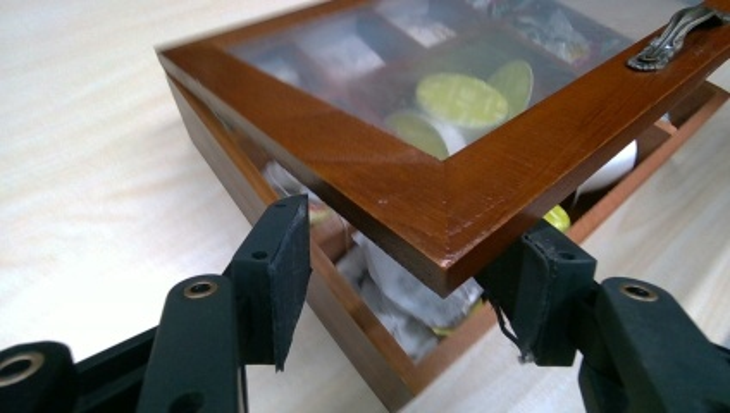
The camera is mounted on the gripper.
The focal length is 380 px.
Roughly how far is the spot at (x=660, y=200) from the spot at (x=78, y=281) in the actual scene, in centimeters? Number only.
33.0
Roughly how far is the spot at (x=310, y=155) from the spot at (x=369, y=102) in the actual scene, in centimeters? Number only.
10.6
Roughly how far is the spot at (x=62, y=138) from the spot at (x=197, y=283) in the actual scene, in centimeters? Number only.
22.7
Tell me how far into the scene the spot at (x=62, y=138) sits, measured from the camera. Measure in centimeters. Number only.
22.6
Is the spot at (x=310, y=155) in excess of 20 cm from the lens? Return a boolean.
False
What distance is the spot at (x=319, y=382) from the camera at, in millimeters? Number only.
159
